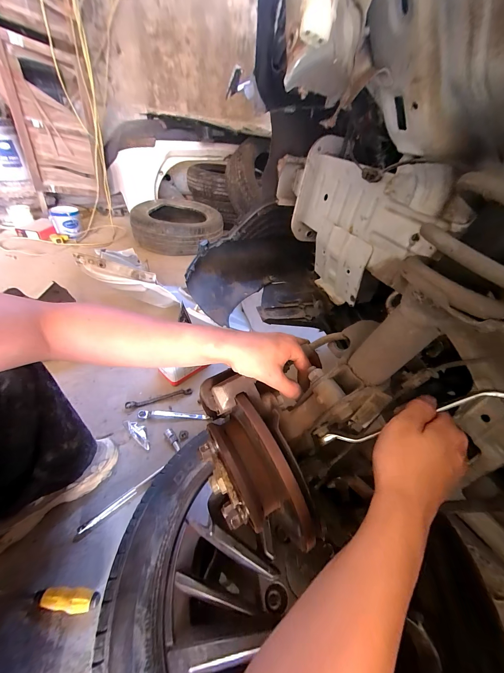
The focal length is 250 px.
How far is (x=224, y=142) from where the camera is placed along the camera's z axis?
1.760 m

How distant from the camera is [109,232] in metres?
1.688

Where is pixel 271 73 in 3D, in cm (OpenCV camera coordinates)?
(2.8, -37.2, 35.5)

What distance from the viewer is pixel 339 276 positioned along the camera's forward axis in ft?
1.991

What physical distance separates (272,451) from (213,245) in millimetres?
650

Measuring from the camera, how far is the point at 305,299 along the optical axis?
0.775 metres

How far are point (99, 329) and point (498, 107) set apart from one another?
1.509 ft

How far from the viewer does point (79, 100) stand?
5.305ft

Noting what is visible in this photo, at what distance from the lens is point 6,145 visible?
1.522 meters

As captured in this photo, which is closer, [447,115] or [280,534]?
[447,115]

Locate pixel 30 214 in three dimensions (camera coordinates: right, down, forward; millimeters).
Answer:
(-1451, -796, 1642)

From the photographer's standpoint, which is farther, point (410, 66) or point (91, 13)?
point (91, 13)

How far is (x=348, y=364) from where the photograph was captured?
0.983 ft

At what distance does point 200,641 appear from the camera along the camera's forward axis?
12.52 inches

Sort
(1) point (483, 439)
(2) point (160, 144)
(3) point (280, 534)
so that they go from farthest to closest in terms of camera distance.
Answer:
(2) point (160, 144) → (3) point (280, 534) → (1) point (483, 439)

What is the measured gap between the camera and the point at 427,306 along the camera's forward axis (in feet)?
0.702

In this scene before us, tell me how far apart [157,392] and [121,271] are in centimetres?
46.2

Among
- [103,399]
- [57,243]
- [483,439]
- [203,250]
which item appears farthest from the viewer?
[57,243]

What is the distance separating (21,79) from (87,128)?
0.363m

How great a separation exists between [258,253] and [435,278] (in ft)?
2.573

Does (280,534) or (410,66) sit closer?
(410,66)

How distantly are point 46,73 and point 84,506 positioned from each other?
2379 millimetres

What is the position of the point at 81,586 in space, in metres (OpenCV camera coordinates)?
(-0.310, 0.454, 0.457)
